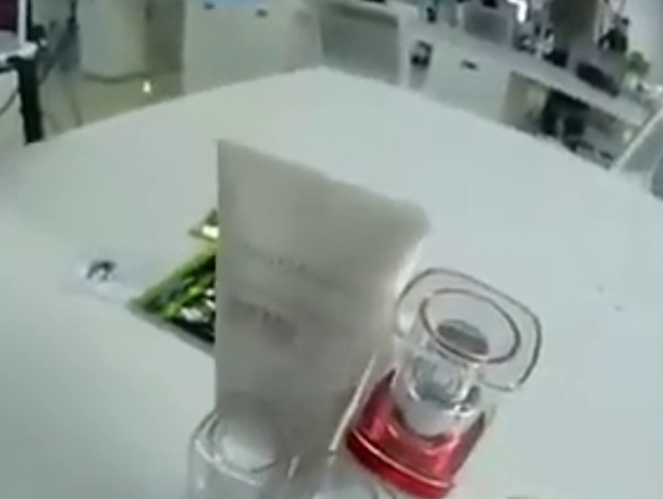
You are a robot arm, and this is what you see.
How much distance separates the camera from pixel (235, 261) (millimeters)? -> 140 millimeters
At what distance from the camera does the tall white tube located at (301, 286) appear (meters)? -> 0.134 meters
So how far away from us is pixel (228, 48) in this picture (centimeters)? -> 265.8 centimeters
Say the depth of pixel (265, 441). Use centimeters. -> 13.3 centimeters
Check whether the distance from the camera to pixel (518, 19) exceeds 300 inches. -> no
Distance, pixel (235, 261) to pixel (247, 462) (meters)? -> 0.057 meters
